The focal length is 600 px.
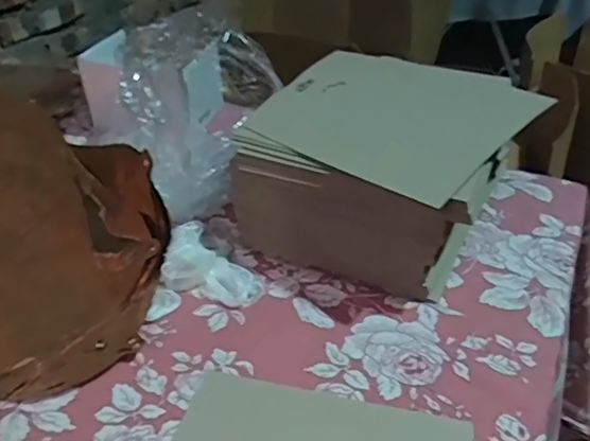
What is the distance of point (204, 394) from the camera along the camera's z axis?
362 mm

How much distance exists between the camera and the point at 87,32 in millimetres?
1348

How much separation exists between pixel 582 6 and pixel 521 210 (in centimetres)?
215.6

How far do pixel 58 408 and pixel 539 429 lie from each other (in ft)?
0.927

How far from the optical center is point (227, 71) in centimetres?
55.1

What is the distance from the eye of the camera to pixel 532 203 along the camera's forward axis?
0.527 m

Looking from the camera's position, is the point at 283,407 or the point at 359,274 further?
the point at 359,274

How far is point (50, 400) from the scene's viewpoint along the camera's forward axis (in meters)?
0.358

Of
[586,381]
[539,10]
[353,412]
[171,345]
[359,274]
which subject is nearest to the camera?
[353,412]

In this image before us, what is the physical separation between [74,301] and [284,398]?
16.6cm

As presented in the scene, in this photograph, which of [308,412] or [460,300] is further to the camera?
[460,300]

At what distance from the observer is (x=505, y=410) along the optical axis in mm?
351

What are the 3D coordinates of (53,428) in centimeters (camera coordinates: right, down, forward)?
(-14.0, 12.1, 34.4)

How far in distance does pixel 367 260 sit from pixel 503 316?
0.101 meters

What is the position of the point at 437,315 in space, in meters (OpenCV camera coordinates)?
(0.099, 0.066, 0.412)

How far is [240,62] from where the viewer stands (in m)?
0.530

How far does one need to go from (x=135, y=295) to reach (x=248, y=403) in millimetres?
115

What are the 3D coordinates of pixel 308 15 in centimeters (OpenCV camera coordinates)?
(4.1, -64.0, 185.4)

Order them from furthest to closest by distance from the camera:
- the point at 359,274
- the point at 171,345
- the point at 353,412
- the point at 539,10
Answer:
the point at 539,10
the point at 359,274
the point at 171,345
the point at 353,412

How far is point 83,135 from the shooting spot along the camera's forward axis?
0.631 m

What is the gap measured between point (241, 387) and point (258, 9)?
1.653 m

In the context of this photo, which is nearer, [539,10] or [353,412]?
[353,412]

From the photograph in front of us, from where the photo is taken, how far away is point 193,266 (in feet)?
1.404
